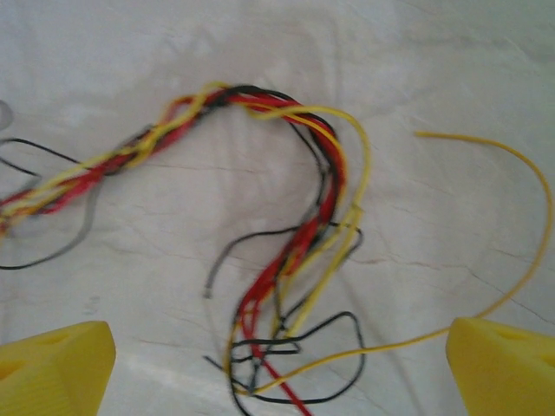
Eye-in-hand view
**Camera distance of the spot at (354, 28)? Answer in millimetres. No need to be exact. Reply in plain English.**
Approximately 191 mm.

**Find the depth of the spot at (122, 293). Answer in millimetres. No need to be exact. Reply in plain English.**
Roughly 192 mm.

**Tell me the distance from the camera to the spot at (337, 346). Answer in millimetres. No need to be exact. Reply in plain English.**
I'd estimate 175 mm.

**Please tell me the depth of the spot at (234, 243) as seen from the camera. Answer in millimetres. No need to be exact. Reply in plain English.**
It's about 187 mm away.

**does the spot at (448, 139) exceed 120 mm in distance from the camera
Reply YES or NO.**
YES

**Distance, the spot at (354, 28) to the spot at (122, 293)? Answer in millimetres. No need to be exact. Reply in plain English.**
Estimated: 199 mm.

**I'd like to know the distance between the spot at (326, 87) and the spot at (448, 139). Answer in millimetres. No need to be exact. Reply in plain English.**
approx 71 mm

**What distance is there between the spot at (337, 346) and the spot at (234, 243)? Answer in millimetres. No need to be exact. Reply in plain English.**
roughly 76 mm

